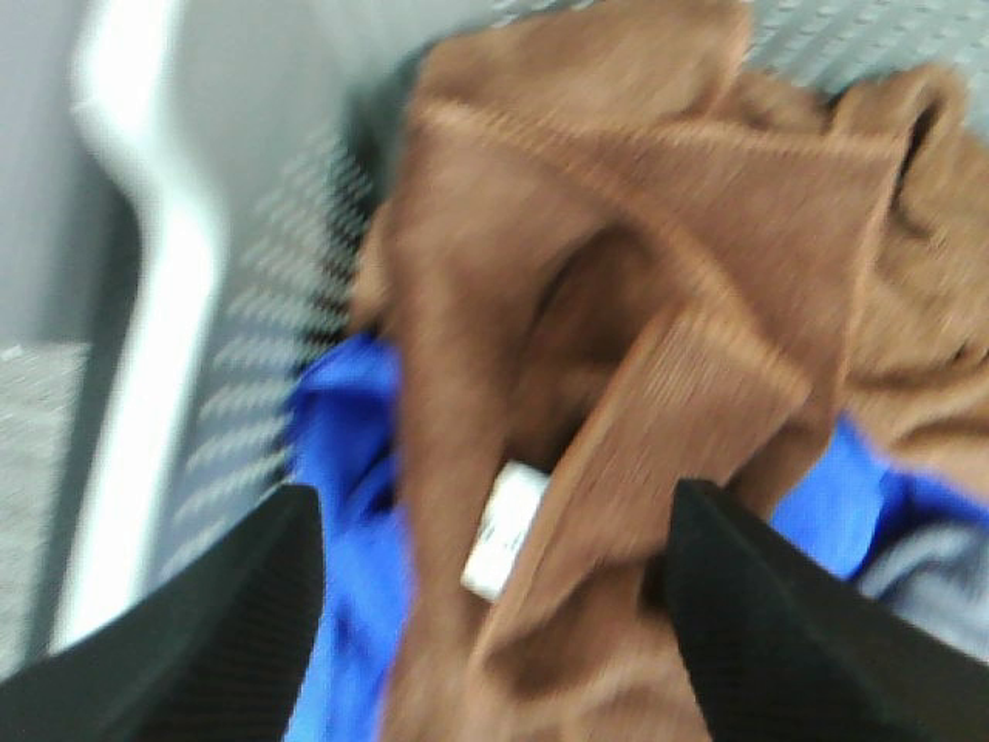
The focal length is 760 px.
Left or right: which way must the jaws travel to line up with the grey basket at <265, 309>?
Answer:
left
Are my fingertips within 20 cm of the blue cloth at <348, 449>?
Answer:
yep
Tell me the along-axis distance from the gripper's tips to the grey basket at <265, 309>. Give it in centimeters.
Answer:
6.4
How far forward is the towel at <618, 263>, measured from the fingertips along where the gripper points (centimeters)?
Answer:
9.5
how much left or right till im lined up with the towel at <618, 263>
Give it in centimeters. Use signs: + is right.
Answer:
3.5
